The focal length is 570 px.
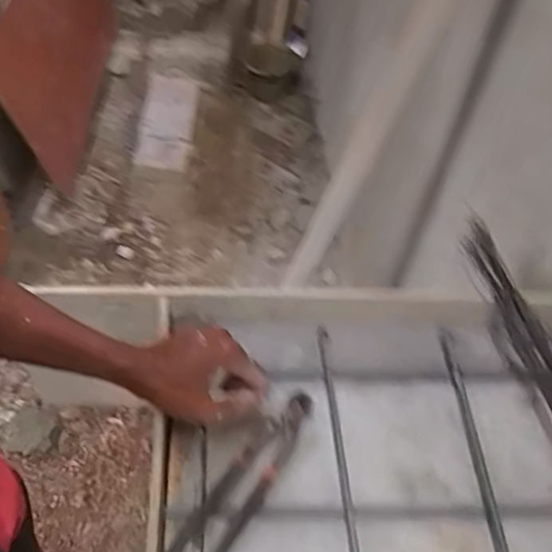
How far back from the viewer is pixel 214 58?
8.949ft

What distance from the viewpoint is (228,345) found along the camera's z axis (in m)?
0.54

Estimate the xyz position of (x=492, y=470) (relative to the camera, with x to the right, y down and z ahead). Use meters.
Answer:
(0.219, 0.197, 0.572)

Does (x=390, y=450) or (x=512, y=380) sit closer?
(x=390, y=450)

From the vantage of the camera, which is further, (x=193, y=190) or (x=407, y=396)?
(x=193, y=190)

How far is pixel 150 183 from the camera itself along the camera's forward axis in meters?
2.23

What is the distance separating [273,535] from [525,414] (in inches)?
12.08

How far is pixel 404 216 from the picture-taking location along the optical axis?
1616mm

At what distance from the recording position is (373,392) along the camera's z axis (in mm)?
625

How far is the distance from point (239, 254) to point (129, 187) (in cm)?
52.9

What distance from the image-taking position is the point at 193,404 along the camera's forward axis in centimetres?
51.6

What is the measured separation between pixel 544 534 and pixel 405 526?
133mm

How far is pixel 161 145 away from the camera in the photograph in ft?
7.94

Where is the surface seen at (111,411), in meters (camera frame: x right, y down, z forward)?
(-0.462, 0.380, 1.574)

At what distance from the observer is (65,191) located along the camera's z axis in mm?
2155

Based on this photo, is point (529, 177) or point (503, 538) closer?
point (503, 538)

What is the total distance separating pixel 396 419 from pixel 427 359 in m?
0.09

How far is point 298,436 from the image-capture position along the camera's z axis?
0.57 metres

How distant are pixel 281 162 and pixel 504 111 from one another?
4.221ft

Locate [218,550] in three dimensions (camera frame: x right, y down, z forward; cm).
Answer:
(-5.2, 24.7, 49.8)

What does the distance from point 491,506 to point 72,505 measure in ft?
3.81

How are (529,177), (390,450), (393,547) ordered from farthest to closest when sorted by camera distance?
(529,177), (390,450), (393,547)

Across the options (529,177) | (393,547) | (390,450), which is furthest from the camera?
(529,177)
